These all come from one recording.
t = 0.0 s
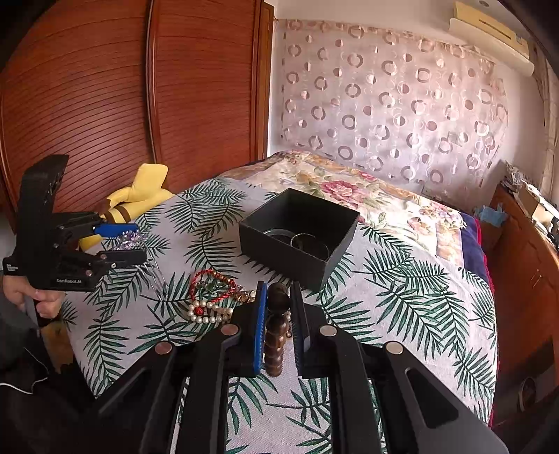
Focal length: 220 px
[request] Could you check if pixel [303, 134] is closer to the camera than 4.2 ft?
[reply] No
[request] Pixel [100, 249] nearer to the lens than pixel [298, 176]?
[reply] Yes
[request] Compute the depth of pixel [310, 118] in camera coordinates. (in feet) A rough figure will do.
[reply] 6 ft
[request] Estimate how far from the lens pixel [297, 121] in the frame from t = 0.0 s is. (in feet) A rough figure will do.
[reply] 7 ft
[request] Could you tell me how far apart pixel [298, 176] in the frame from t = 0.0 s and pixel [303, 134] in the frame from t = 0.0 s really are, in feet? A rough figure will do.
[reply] 4 ft
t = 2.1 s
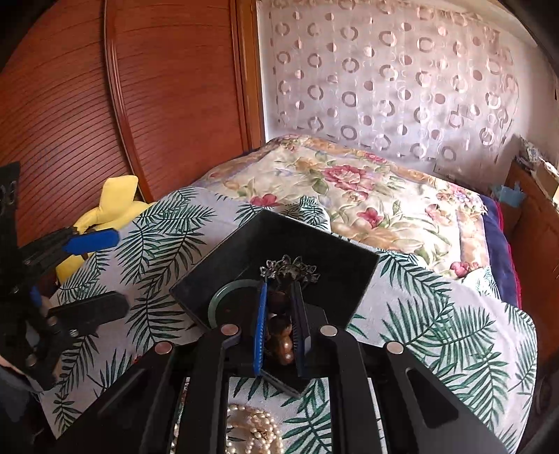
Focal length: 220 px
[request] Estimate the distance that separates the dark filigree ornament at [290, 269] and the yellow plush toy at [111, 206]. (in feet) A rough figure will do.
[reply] 2 ft
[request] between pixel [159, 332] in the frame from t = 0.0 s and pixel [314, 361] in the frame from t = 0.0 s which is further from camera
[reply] Pixel [159, 332] in the frame from t = 0.0 s
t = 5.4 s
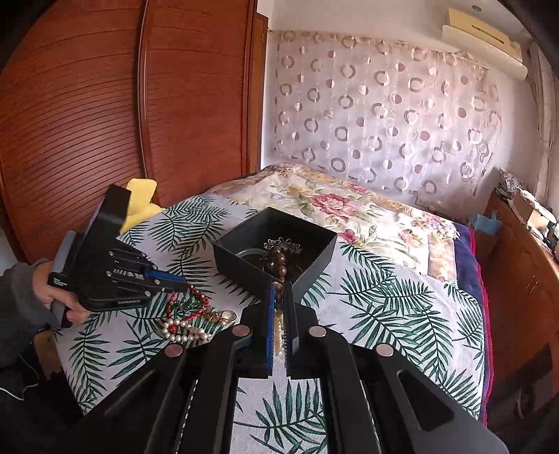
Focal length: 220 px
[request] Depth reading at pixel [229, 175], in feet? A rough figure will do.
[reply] 4 ft
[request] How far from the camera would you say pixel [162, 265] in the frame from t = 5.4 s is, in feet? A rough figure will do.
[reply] 1 ft
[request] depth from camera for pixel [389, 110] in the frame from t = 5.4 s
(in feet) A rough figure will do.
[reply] 5 ft
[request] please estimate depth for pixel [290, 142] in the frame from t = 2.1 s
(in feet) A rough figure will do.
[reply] 4 ft
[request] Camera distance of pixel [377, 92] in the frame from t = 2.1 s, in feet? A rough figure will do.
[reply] 4 ft
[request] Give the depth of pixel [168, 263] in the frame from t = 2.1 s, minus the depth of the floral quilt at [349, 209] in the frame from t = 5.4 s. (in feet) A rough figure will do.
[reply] -3 ft
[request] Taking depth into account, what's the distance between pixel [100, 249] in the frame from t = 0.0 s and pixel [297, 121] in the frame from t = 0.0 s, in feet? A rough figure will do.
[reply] 7 ft
